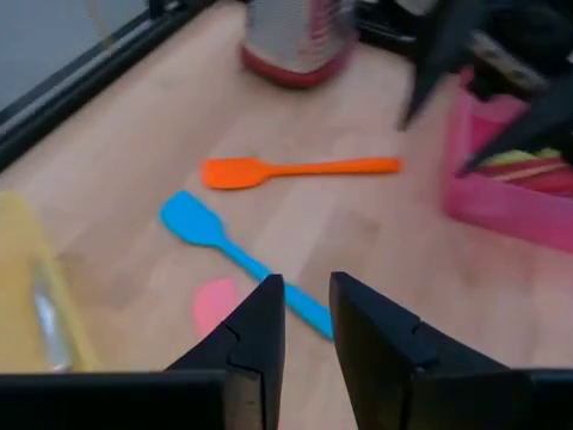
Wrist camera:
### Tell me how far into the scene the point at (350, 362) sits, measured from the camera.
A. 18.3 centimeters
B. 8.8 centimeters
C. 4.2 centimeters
B

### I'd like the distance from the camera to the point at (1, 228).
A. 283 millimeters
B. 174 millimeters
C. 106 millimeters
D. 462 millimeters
A

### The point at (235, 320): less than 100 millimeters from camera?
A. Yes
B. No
A

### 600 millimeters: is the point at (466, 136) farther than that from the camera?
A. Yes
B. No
B

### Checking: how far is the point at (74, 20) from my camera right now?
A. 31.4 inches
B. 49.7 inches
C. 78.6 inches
C

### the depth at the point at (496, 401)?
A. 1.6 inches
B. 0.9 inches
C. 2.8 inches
A

